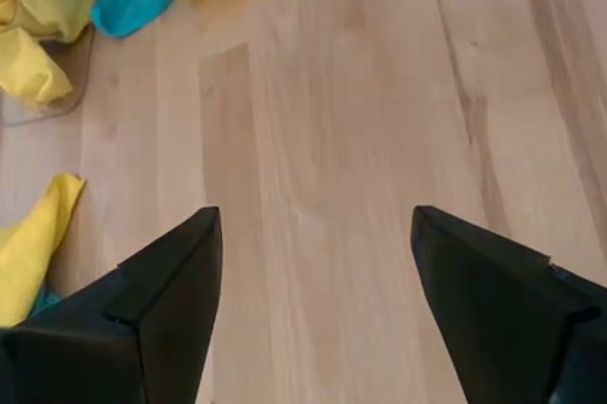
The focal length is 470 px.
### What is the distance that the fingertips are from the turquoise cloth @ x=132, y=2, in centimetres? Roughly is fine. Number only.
39

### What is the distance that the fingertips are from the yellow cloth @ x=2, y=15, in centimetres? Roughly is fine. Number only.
42

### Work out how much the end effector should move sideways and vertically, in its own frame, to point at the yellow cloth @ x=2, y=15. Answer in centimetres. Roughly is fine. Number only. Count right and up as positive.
-26, 3

